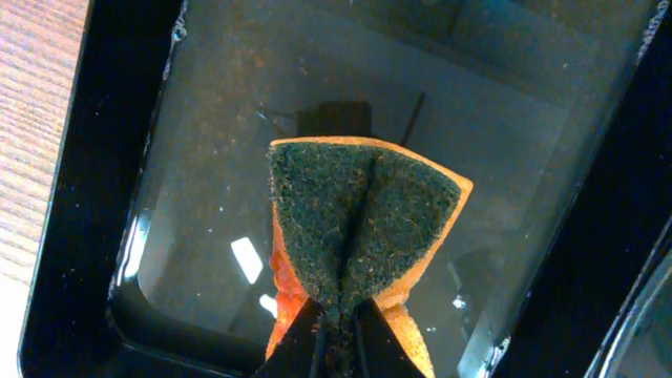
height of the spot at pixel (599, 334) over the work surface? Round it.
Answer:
0.03 m
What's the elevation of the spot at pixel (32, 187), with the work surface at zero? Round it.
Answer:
0.00 m
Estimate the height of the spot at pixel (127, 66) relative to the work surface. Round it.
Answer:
0.02 m
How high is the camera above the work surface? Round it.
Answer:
0.14 m
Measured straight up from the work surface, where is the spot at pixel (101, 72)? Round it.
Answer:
0.03 m
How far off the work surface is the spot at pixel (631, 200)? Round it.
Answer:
0.02 m
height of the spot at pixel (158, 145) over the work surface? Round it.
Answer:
0.00 m
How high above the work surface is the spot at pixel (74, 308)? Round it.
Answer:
0.02 m
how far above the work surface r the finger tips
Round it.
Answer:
0.05 m
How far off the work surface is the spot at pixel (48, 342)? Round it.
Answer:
0.03 m
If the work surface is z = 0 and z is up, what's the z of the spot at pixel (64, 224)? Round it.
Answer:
0.03 m
